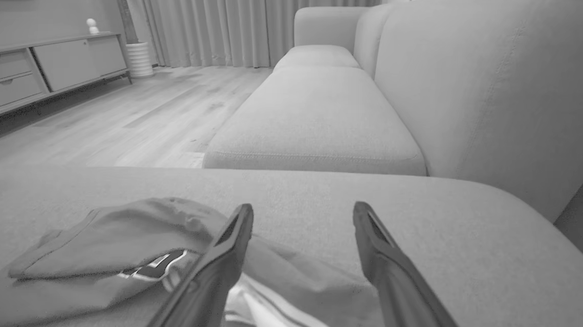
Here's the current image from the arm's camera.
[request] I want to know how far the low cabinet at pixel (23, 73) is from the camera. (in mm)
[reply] approximately 1726mm
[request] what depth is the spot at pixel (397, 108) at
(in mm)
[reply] approximately 939mm
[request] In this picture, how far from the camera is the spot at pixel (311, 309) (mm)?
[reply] approximately 180mm
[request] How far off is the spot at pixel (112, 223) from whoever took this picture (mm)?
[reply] approximately 286mm
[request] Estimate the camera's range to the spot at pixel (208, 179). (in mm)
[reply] approximately 432mm
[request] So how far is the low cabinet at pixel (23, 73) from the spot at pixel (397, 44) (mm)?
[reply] approximately 2339mm
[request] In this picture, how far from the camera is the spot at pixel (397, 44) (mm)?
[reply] approximately 1031mm
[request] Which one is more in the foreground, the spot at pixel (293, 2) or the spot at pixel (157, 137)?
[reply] the spot at pixel (157, 137)
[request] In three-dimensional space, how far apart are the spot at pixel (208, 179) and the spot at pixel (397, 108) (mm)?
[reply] approximately 768mm
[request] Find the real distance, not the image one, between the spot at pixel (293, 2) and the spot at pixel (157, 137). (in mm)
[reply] approximately 2575mm
